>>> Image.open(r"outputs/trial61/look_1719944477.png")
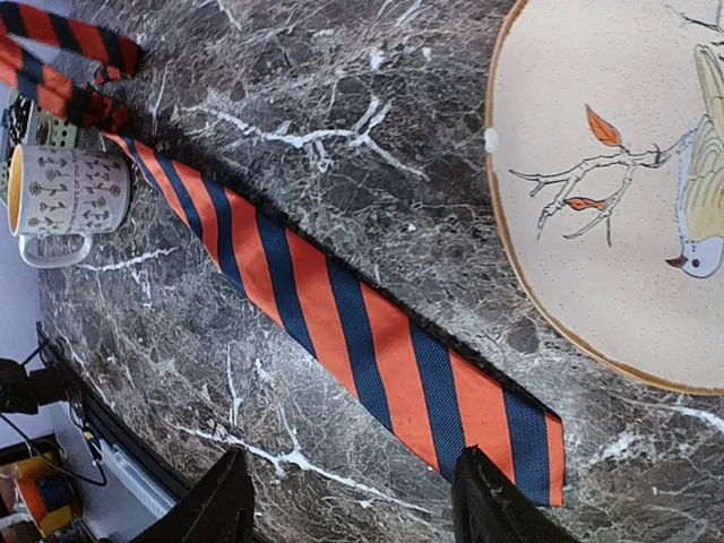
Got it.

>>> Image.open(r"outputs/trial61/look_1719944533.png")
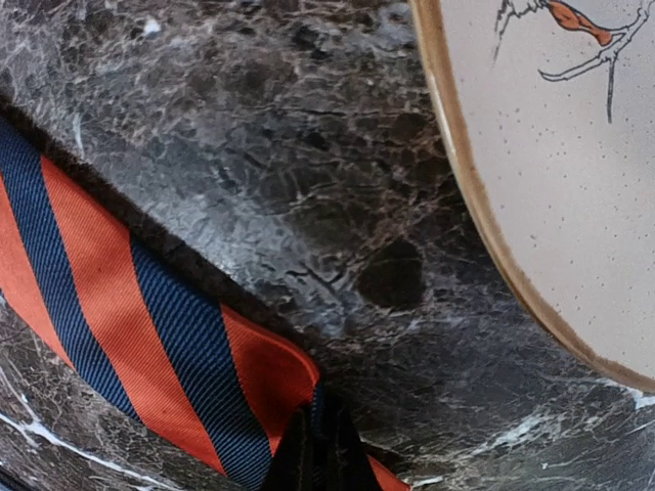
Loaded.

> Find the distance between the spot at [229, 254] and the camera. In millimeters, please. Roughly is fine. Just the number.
78
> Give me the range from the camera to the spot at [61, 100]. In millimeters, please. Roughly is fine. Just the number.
66
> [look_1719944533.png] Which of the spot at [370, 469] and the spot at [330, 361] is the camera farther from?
spot at [330, 361]
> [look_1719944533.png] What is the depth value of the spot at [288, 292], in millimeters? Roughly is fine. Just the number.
80
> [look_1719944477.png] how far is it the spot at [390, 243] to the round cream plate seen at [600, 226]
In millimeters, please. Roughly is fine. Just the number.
106
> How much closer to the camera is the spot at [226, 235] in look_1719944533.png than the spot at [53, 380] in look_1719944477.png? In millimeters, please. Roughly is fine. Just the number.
422
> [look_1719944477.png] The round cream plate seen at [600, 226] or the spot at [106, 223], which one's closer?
round cream plate seen at [600, 226]
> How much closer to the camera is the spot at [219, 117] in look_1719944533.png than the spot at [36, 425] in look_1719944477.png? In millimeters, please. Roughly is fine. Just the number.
567
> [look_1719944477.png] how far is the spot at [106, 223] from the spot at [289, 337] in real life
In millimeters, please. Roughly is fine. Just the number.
243
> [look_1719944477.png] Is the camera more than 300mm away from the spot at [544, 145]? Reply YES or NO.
NO.
